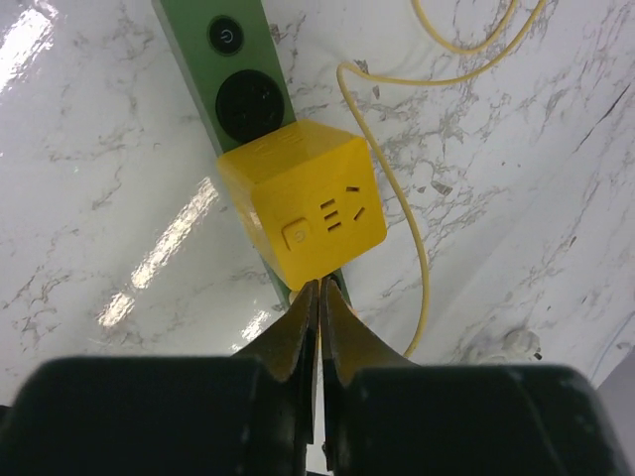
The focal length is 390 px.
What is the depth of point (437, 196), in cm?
33.1
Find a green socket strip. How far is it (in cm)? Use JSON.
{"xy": [219, 39], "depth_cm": 18.4}
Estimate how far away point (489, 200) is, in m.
0.363
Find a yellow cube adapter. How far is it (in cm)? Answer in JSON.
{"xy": [301, 182], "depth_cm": 16.6}
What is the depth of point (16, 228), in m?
0.204
